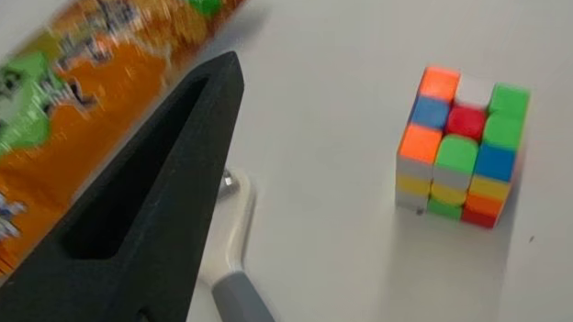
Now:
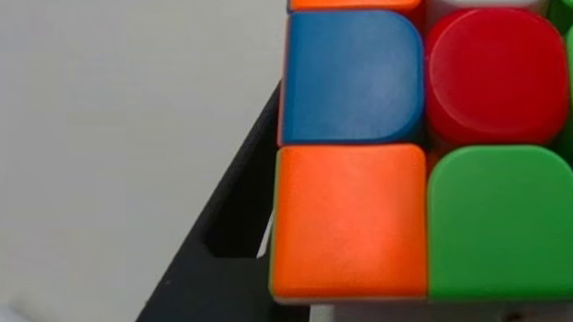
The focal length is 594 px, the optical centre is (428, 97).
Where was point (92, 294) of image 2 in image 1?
[265, 178]
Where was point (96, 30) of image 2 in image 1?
[282, 84]
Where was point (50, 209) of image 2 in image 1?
[254, 146]
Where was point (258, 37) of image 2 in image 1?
[346, 98]
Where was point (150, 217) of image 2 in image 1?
[291, 156]
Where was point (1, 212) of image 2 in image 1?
[234, 143]
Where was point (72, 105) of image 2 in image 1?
[267, 110]
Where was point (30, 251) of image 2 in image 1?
[244, 159]
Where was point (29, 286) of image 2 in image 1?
[242, 171]
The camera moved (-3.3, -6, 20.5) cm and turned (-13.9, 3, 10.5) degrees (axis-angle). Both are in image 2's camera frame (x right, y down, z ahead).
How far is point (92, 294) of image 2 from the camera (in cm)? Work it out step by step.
Same point in image 1: (265, 178)
Lens distortion: small
With the camera's turn undone = (265, 178) rotated by (13.9, -3, -10.5) degrees = (237, 66)
Disparity in y = 66 - 294 = -228 px
Pixels from centre = 66 - 97 = -31 px
Depth = (focal length * move down - pixels from centre * move ahead) / disparity = (594 * (-6) - (-31) * 20.5) / (-228) = (-3564 - (-635.5)) / (-228) = -2928.5 / (-228) = 12.8 cm
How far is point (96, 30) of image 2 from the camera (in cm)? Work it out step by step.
Same point in image 1: (282, 84)
Lens distortion: small
With the camera's turn undone = (282, 84) rotated by (13.9, -3, -10.5) degrees = (230, -33)
Disparity in x = 230 - 96 = 134 px
Pixels from centre = 230 - 428 = -198 px
Depth = (focal length * move right - pixels from centre * move ahead) / disparity = (594 * (-3.3) - (-198) * 20.5) / 134 = (-1960.2 - (-4059)) / 134 = 2098.8 / 134 = 15.7 cm
